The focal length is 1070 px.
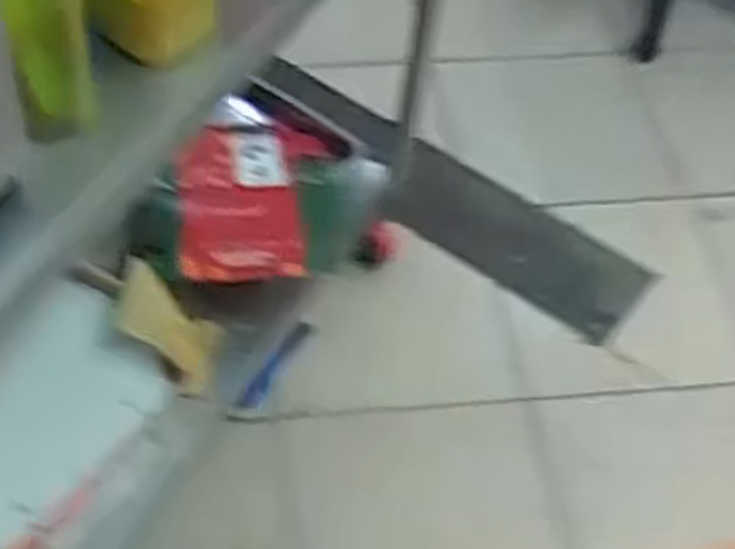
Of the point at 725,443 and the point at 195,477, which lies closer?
the point at 195,477

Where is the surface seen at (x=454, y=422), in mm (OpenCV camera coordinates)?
(134, 229, 1664)

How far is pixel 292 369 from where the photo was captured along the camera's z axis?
66.16 inches

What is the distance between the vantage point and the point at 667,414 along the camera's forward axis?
1738mm

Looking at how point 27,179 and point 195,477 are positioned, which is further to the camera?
point 195,477

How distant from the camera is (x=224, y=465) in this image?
1539 millimetres

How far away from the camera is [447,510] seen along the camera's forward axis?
5.199ft

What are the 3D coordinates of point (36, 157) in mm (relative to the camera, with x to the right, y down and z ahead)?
(-253, -90, 804)

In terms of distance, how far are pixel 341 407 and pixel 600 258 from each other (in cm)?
54.6

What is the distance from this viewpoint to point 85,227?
2.746ft

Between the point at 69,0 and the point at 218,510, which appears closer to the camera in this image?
the point at 69,0

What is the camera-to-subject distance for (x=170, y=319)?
1.290 m

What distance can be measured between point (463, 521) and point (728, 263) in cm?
72.2

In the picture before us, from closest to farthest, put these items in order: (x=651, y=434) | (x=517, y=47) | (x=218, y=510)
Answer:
(x=218, y=510), (x=651, y=434), (x=517, y=47)

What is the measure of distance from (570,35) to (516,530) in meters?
1.135

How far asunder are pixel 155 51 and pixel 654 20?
168.7 centimetres

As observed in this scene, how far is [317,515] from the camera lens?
1543 millimetres

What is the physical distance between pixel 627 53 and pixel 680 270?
1.930 feet

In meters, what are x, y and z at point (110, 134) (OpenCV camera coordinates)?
(-0.205, -0.112, 0.844)

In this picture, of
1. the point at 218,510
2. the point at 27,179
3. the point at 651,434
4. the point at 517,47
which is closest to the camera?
the point at 27,179

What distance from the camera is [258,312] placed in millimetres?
1671

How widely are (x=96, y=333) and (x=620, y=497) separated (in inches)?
31.65

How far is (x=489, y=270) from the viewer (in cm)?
181.2
